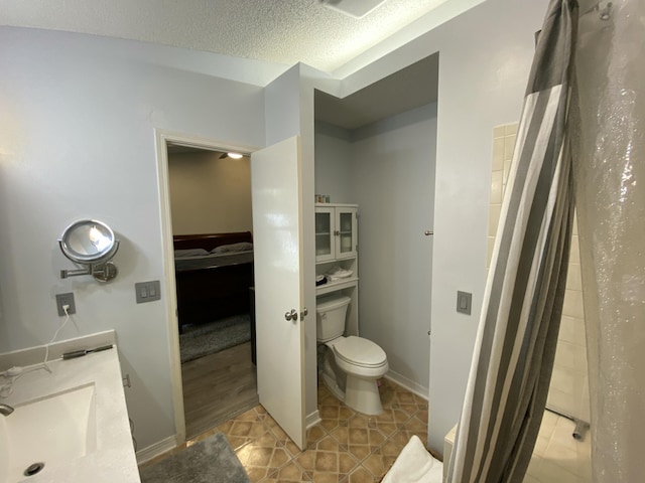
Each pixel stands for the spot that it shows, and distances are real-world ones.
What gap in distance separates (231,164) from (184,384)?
149 inches

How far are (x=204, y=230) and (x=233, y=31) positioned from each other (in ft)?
12.1

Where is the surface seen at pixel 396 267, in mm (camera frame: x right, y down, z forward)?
(644, 224, 2287)

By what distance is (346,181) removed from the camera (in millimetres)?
2588

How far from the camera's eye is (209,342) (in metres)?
3.11

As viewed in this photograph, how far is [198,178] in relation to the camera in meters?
4.62

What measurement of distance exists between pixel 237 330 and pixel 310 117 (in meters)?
2.82

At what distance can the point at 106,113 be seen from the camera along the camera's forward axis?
141cm

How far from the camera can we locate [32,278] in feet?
4.23

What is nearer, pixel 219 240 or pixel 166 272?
pixel 166 272

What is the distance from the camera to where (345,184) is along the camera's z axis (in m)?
2.58

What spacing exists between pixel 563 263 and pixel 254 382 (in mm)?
2498

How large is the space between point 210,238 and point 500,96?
4.28 meters

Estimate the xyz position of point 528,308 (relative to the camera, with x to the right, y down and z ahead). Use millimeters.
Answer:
(398, 129, 508)

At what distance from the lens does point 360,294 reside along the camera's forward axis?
2.60 m

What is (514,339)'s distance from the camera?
0.52m

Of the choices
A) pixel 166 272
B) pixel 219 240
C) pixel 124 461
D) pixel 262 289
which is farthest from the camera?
pixel 219 240

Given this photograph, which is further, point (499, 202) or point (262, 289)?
point (262, 289)

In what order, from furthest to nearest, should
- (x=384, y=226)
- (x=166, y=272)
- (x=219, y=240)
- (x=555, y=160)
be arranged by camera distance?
(x=219, y=240), (x=384, y=226), (x=166, y=272), (x=555, y=160)

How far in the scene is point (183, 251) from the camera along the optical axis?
3.94m

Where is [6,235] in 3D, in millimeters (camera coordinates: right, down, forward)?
(-1479, -26, 1230)

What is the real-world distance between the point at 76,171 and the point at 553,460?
2402 millimetres

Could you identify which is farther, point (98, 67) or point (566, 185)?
point (98, 67)
